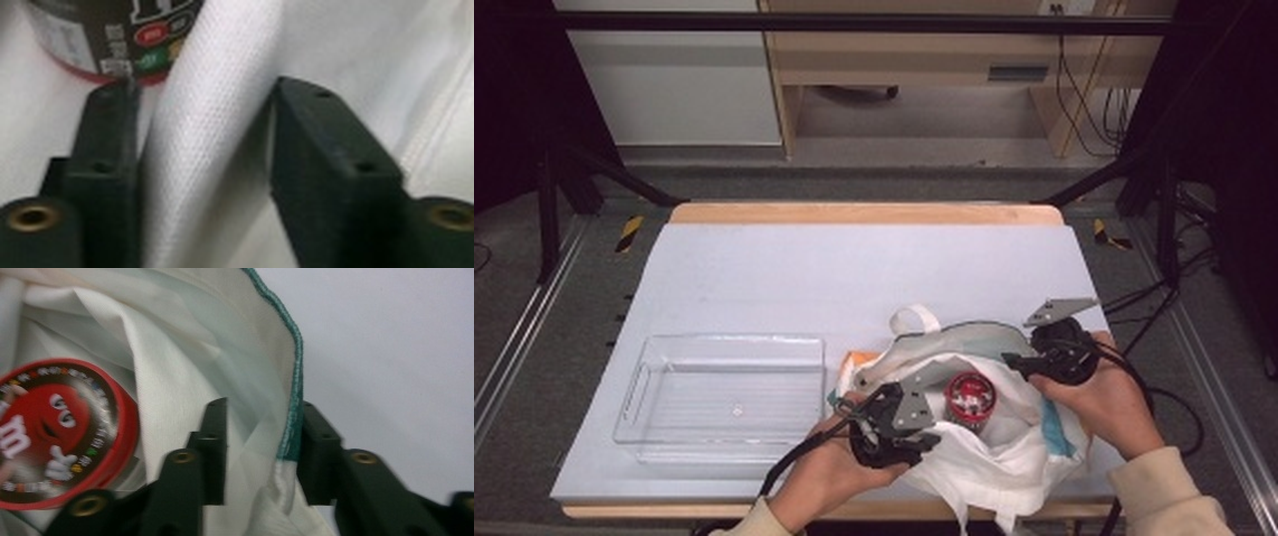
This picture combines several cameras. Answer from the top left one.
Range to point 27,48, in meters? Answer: It's 0.171m away.
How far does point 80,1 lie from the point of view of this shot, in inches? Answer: It's 5.0in away.
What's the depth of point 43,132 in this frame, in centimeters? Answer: That's 16.2cm.
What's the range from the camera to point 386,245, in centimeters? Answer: That's 7.8cm.
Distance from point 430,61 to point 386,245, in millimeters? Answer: Best guess: 79mm.
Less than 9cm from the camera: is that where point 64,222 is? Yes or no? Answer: yes
